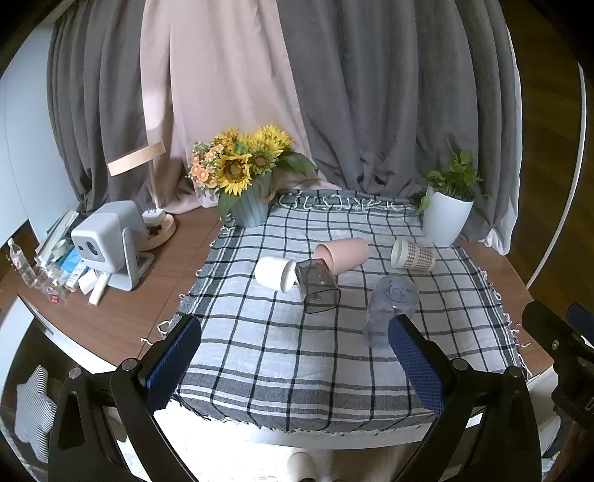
What distance separates the white cup at pixel (275, 274) from the camera? Use a full sentence. The depth of the white cup at pixel (275, 274) is 414 millimetres.
What distance separates the white plant pot at pixel (446, 219) from the camera? Use a full sentence. The depth of the white plant pot at pixel (446, 219) is 497 millimetres.
What distance separates the checked cloth at pixel (297, 352) from the camera? Use a full sentence. The depth of the checked cloth at pixel (297, 352) is 345 millimetres.
What distance separates the houndstooth paper cup at pixel (412, 256) from the camera? Use a full sentence. The depth of the houndstooth paper cup at pixel (412, 256) is 448 millimetres.
What distance separates the pink cup at pixel (343, 254) from the camera? Use a full sentence. The depth of the pink cup at pixel (343, 254) is 446 millimetres.
What distance separates the spot at (210, 118) from the camera? Use a full sentence. The depth of the spot at (210, 118) is 556 millimetres.
Range to the counter at pixel (111, 326)? Use a full sentence. The distance between the lens and the counter at pixel (111, 326) is 368 millimetres.
